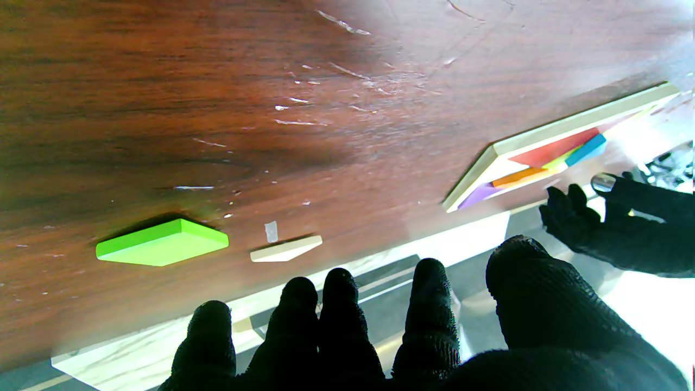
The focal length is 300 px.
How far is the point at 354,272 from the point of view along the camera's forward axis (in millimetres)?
630

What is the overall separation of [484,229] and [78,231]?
782 mm

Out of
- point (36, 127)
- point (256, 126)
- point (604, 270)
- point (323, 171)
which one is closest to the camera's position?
point (36, 127)

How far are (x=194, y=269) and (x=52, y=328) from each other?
0.580 ft

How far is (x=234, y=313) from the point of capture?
0.549m

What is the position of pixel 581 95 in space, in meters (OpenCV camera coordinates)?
(0.162, -0.069, 0.199)

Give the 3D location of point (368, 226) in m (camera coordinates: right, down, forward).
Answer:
(0.030, 0.036, 0.357)

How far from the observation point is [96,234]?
0.492 feet

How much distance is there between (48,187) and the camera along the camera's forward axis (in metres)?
0.106

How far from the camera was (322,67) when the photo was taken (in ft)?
0.322

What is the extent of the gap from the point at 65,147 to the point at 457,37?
136 millimetres

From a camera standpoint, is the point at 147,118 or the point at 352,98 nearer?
the point at 147,118

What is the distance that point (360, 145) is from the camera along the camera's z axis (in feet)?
0.518

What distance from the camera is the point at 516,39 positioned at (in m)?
0.119

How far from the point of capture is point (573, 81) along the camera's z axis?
174mm

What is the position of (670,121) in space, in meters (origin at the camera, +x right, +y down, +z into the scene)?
(0.442, -0.102, 0.392)

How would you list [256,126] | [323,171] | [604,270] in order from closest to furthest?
1. [256,126]
2. [323,171]
3. [604,270]

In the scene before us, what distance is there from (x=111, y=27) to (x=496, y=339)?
2.616 ft

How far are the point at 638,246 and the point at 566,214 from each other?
0.057 meters

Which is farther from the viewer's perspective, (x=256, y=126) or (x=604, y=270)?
(x=604, y=270)

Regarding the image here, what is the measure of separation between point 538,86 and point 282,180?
15.1cm

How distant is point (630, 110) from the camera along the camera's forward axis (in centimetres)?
22.8

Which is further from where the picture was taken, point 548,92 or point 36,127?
point 548,92
